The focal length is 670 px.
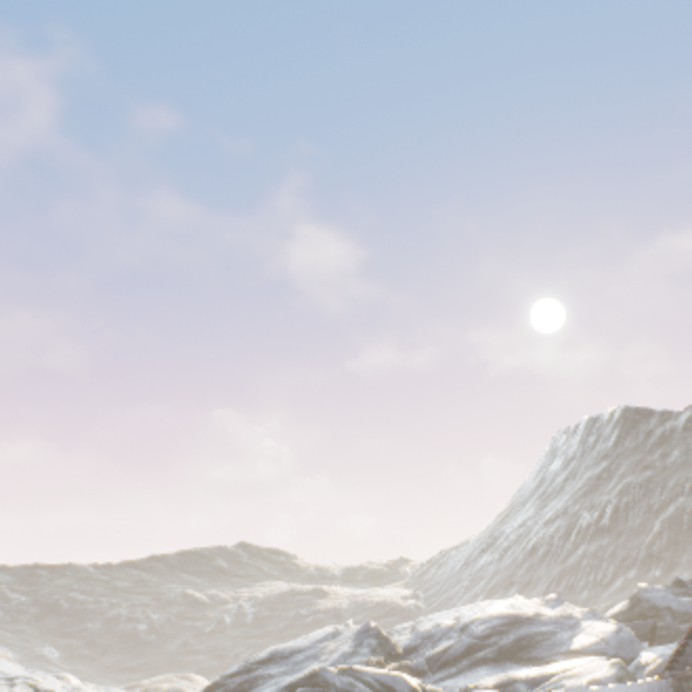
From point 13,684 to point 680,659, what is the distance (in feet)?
86.4

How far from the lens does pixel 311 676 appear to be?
1205 inches

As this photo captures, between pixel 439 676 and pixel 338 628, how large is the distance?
24.1 ft

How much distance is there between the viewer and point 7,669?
28432 mm

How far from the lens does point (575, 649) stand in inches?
1398

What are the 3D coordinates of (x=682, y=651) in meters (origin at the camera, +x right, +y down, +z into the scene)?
(13.57, 12.41, 24.12)

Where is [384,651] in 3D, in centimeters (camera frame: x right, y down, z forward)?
(243, 1847, 3771)

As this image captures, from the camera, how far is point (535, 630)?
1511 inches

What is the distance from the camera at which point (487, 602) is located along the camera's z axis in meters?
43.9

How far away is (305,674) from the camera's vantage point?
102ft

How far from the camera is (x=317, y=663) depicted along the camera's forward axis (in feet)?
114

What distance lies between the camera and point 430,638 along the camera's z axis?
40.3 meters

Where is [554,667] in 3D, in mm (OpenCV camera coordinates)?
(11263, 17500, 32850)

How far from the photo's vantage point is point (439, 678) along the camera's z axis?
115 feet
